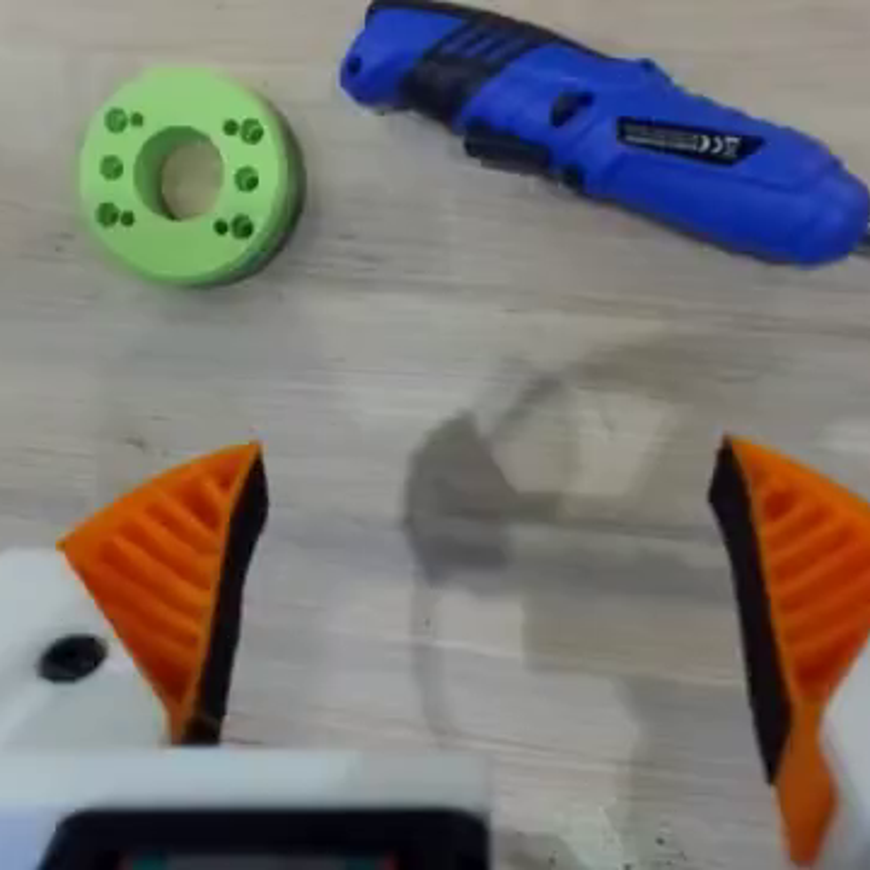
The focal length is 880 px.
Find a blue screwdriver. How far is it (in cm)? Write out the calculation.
Position in the image: (566, 112)
Endpoints: (616, 204), (662, 71)
Size in pixels = sqrt((662 - 616)**2 + (204 - 71)**2) = 141 px
True size ~ 5.1 cm
Depth = focal length * true size / size in pixels = 880 * 5.1 / 141 = 31.8 cm
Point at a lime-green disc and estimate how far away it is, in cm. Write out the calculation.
Position in the image: (180, 105)
Endpoints: (78, 176), (300, 176)
Size in pixels = 300 - 78 = 222 px
True size ~ 9.1 cm
Depth = focal length * true size / size in pixels = 880 * 9.1 / 222 = 36.1 cm
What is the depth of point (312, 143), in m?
0.372
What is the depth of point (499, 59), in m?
0.326
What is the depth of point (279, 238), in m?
0.366
